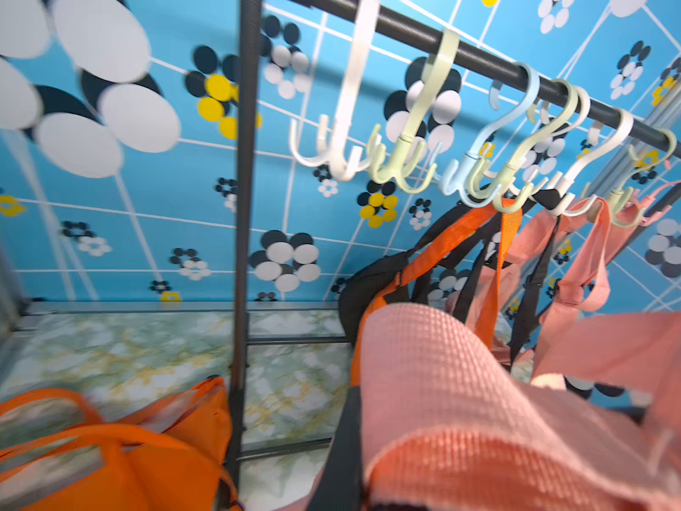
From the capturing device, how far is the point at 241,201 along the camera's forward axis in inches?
10.83

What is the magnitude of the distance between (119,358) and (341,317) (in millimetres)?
395

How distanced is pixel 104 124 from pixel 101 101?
2.9 centimetres

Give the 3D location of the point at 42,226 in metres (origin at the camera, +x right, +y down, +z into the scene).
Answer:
(-0.474, -0.044, 0.492)

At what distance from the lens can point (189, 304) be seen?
0.643 metres

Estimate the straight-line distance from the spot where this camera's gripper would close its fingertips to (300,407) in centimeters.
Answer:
52.1

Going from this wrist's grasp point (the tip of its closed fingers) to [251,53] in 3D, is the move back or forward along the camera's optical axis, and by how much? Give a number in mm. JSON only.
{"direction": "forward", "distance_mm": 101}

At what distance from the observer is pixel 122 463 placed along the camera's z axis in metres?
0.434

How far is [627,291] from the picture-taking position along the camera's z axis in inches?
25.71

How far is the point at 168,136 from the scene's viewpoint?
1.450ft

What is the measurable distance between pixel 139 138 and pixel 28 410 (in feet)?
1.326

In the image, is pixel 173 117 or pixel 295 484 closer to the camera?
pixel 173 117

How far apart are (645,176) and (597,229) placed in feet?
1.471

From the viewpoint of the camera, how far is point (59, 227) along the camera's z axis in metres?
0.498

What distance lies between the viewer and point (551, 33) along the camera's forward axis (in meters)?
0.452

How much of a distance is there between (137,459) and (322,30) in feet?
2.053

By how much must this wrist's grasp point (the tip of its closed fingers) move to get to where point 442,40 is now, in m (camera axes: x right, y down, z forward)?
(0.070, -0.197, 0.104)

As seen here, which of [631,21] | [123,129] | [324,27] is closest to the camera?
[324,27]

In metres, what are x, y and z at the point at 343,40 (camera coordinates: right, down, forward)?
(0.006, -0.299, 0.409)

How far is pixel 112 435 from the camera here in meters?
0.438

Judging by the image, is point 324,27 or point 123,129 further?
point 123,129

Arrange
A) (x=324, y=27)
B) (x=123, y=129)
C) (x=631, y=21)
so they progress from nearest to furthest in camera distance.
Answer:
(x=324, y=27) < (x=123, y=129) < (x=631, y=21)

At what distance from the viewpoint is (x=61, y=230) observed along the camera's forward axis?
503 mm

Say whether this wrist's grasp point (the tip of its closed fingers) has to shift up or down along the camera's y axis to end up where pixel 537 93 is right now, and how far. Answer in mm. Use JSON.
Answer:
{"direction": "up", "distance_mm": 188}

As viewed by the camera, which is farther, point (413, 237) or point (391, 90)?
point (413, 237)

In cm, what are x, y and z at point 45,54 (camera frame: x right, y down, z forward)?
(-34.6, -22.2, 35.2)

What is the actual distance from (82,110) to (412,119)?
44.0 cm
